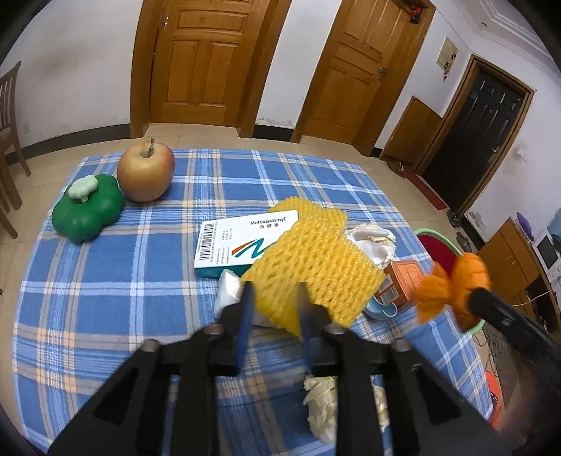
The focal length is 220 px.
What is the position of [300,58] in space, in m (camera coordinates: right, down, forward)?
(0.153, -1.254, 1.238)

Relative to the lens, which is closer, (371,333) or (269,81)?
(371,333)

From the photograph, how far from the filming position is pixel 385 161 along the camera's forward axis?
2325 millimetres

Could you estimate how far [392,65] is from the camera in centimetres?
151.5

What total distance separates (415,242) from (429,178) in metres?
2.87

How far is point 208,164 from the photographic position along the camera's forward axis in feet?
0.96

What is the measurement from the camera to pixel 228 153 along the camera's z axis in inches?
12.91

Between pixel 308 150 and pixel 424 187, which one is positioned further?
pixel 424 187

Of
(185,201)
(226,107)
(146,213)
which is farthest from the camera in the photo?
(226,107)

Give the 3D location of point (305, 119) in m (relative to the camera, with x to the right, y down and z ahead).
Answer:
(0.210, -0.924, 1.685)

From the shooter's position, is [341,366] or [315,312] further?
[315,312]

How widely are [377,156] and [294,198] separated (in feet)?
7.99

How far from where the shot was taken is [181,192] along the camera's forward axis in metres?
0.24

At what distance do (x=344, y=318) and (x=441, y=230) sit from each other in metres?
2.09

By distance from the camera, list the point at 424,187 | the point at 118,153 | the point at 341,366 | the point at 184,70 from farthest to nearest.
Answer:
the point at 424,187 → the point at 184,70 → the point at 118,153 → the point at 341,366

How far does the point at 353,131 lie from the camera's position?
7.080 ft

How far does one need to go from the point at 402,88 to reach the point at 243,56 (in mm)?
1535

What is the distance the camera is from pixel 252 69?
1317mm

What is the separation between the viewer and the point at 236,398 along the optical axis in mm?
114

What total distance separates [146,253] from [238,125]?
1.76 metres

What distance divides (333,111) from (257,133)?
85.2 cm

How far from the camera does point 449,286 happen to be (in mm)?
126

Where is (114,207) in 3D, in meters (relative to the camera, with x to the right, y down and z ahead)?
(-0.171, -0.022, 0.176)
